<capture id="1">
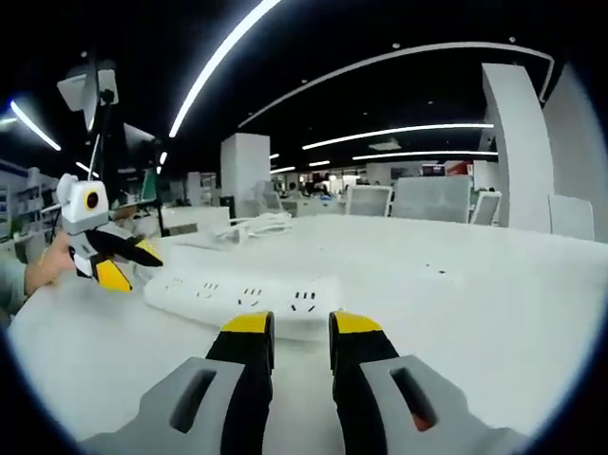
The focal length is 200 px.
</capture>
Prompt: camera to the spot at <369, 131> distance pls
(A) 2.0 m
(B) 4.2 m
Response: (B)

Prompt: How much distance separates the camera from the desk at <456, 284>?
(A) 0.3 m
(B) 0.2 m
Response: (B)

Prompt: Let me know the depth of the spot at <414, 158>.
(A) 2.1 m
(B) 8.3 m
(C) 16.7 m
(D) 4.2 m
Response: (D)

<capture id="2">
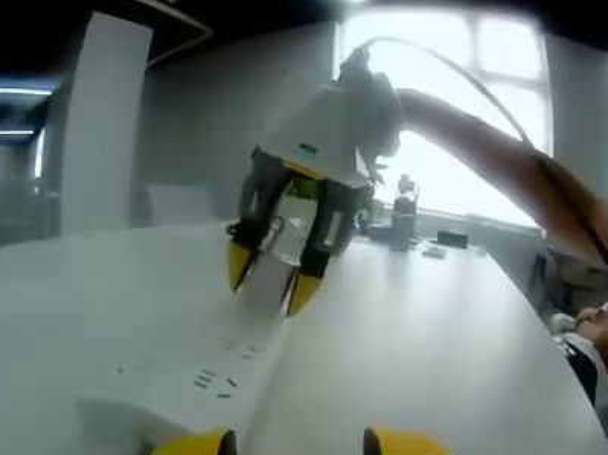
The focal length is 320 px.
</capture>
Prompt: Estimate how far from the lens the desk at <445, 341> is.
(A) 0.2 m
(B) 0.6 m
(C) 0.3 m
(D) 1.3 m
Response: (C)

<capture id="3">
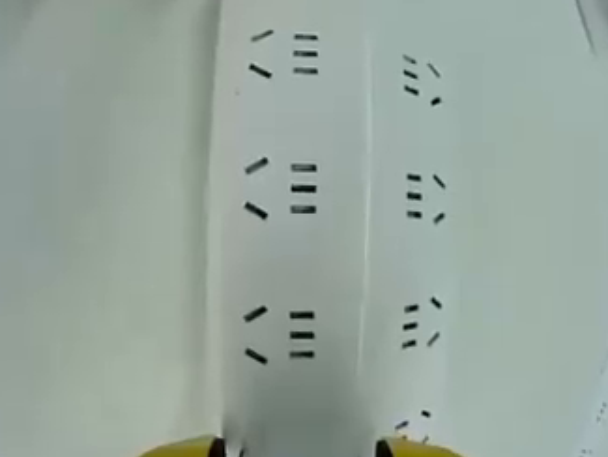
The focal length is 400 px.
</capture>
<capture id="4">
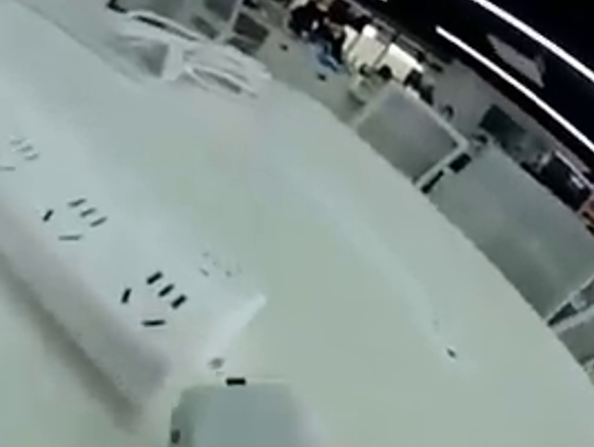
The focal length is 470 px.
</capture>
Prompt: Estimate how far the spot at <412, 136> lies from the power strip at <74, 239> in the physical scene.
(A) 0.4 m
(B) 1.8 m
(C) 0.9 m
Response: (B)

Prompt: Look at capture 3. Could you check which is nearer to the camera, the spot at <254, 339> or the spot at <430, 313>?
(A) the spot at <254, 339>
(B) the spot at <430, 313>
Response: (A)

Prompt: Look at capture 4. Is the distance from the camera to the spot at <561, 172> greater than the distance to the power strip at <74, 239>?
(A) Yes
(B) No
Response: (A)

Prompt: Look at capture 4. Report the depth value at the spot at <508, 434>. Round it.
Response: 0.3 m

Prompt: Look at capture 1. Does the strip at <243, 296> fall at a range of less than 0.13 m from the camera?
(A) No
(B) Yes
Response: (A)

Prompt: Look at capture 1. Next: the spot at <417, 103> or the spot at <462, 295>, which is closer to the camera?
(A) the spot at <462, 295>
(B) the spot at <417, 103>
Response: (A)

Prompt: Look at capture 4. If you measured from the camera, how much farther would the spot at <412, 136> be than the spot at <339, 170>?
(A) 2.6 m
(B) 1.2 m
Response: (B)

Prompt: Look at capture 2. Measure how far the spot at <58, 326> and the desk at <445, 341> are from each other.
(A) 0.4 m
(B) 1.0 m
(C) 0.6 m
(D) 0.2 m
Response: (A)

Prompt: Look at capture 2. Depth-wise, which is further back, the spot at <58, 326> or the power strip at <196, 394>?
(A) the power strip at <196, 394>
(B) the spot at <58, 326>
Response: (B)

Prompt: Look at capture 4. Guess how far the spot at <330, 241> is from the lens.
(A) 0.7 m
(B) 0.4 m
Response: (B)

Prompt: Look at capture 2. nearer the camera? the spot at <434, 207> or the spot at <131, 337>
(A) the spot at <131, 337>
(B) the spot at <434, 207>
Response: (A)

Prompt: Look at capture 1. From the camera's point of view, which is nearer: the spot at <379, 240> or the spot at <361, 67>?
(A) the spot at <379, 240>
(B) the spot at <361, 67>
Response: (A)

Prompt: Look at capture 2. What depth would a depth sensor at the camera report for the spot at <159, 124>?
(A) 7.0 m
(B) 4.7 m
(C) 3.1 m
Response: (C)

